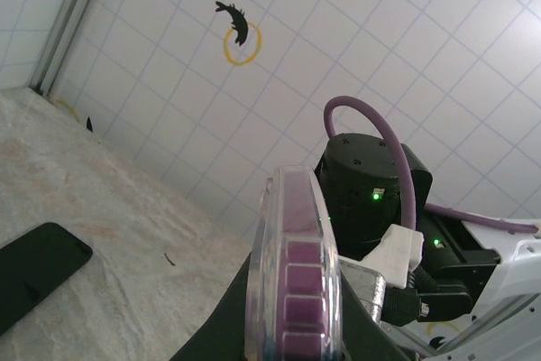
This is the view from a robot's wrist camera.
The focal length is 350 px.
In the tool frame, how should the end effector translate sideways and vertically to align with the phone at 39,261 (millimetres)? You'd move 286 mm left and 232 mm down.
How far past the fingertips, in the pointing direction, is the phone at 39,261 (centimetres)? Still 22.7 cm.
